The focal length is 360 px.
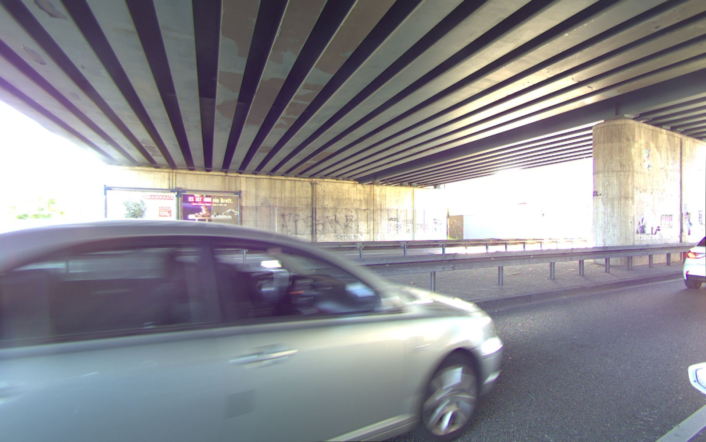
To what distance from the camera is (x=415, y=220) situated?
32.7m

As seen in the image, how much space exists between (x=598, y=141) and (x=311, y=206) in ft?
62.8

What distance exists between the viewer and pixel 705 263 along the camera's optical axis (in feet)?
27.1

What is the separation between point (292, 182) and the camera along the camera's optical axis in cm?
2674

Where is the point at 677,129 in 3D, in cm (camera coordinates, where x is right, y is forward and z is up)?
(1351, 1520, 379)

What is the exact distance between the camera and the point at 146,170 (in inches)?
868

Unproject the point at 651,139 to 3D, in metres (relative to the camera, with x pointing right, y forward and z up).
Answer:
(10.59, 12.98, 2.92)

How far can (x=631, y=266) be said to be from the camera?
11.1 m

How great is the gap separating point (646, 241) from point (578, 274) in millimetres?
3536

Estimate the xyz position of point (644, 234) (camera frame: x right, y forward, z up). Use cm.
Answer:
(1019, 1278, -36)

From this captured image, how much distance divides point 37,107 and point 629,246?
20081mm

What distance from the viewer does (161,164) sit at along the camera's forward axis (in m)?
22.9

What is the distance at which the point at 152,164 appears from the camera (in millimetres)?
25579

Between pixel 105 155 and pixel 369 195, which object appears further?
pixel 369 195

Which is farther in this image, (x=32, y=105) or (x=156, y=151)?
(x=156, y=151)

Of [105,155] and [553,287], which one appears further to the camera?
[105,155]

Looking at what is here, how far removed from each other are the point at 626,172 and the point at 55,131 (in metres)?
21.7

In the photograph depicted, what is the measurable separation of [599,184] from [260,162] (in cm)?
2087

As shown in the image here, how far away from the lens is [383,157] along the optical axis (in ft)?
70.6

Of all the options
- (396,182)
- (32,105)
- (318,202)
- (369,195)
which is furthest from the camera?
(396,182)

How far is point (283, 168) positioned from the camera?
83.5 feet

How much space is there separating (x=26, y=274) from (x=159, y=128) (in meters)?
14.0

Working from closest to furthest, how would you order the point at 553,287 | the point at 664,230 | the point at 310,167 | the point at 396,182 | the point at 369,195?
the point at 553,287 < the point at 664,230 < the point at 310,167 < the point at 369,195 < the point at 396,182
